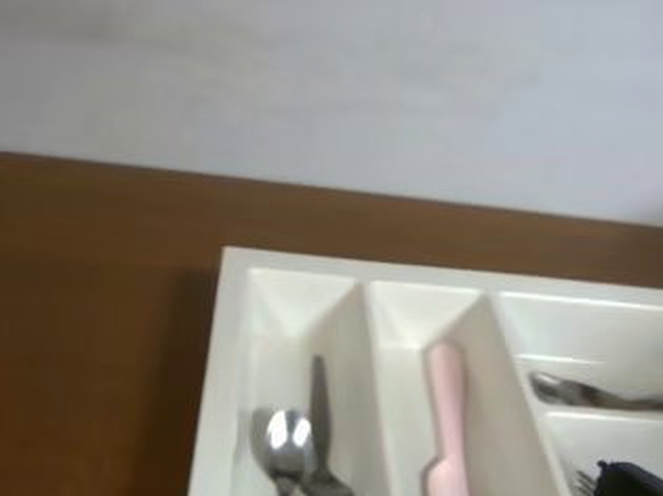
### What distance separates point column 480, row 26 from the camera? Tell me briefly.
Approximately 561 millimetres.

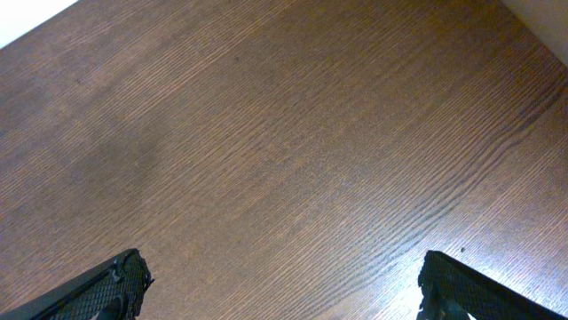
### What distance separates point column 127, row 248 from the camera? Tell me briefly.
Approximately 276 millimetres.

